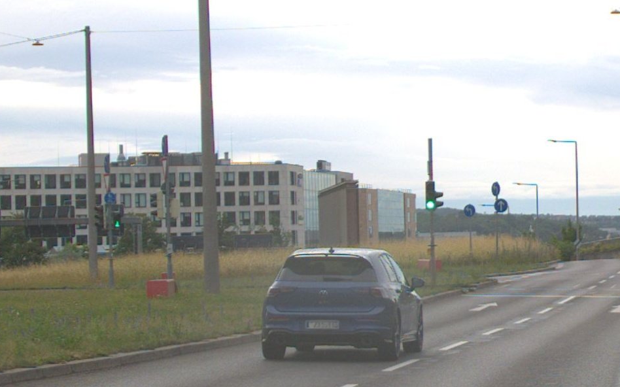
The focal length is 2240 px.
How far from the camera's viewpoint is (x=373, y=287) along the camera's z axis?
27.6 meters

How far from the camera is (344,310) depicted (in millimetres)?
27570

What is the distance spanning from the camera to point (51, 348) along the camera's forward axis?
24880 millimetres

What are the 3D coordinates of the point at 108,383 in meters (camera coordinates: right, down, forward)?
(-1.90, 1.78, 21.23)

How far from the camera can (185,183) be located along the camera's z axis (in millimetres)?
70095

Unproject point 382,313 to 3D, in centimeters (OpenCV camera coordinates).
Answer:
(89, 146, 2747)

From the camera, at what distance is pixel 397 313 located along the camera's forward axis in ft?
90.4

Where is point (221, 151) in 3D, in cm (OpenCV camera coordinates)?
(-230, -110, 5873)

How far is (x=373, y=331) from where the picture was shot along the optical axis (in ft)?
90.5

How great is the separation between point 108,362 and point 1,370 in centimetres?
286

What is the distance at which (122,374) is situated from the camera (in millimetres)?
22445

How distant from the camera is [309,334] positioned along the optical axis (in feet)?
91.2

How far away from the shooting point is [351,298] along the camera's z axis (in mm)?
27630
